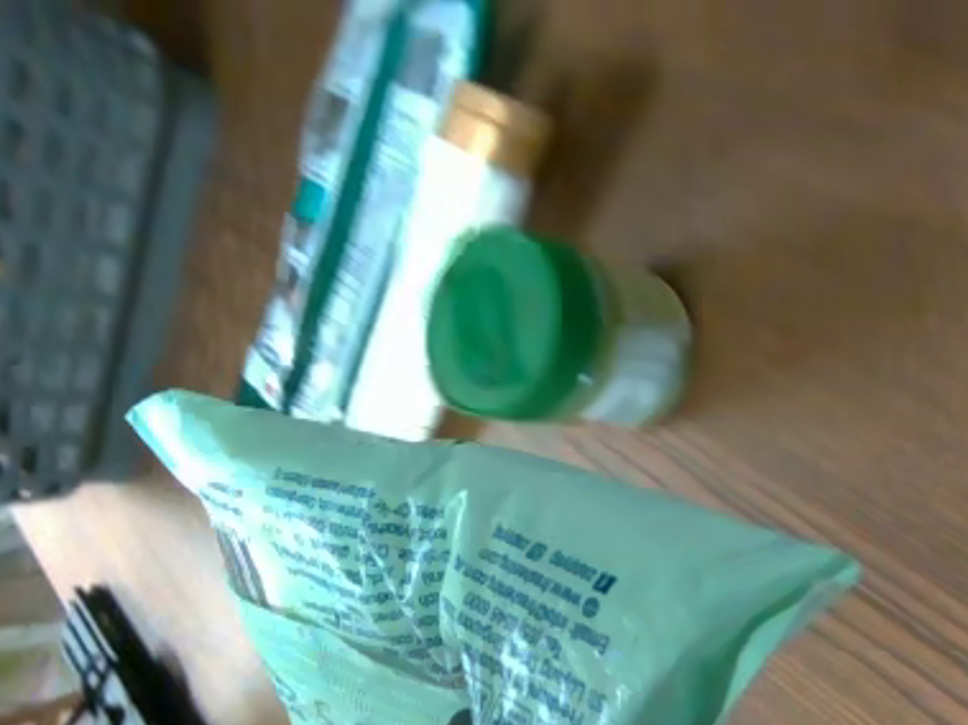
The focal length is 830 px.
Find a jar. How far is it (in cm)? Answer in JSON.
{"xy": [558, 330], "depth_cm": 26.5}
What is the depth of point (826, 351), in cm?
29.4
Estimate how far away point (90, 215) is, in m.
0.56
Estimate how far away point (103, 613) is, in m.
0.66
